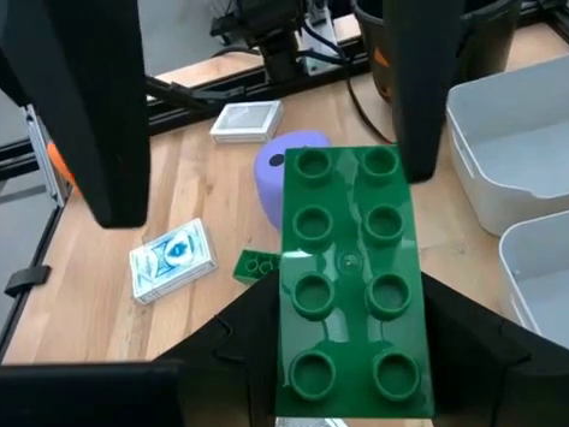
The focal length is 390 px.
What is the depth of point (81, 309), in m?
0.44
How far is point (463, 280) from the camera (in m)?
0.34
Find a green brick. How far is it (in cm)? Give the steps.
Pixel: (355, 371)
Opposite edges: (280, 282), (420, 282)
Size in pixels = 420 - 280 = 140 px
True size ≈ 3.0 cm
Depth = focal length · true size / size in pixels = 390 · 3.0 / 140 = 8.4 cm
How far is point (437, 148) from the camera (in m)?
0.06
